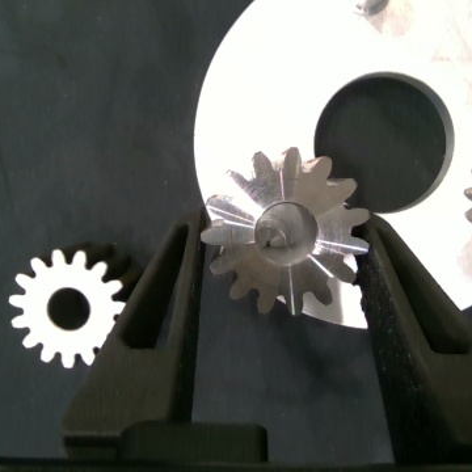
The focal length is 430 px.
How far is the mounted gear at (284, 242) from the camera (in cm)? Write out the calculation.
Real span ≈ 3.6 cm
Endpoints: (282, 296), (288, 149)
Span in pixels = √((288 - 282)² + (296 - 149)²) = 147 px
Depth = focal length · real span / span in pixels = 430 · 3.6 / 147 = 10.5 cm
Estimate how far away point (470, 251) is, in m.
0.158
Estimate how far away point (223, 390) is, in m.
0.173
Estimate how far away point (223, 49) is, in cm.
15.4
